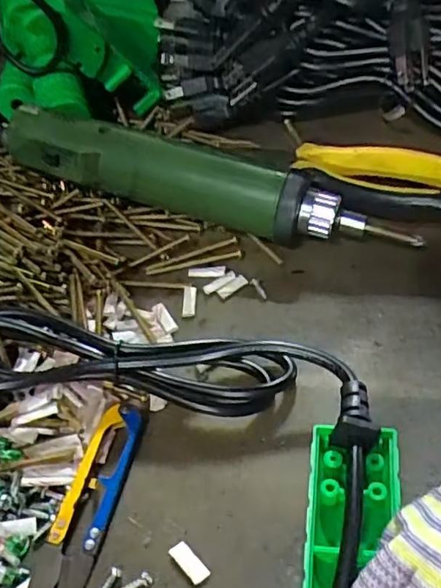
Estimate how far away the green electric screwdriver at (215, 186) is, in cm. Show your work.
Edges: (8, 125), (422, 247)
Actual size across the line of sight ≈ 24.9 cm
Apparent size = √((422 − 8)² + (247 − 125)²) = 432 px
Focal length ≈ 560 px
Distance from the camera = focal length × actual size / apparent size = 560 × 24.9 / 432 = 32.3 cm
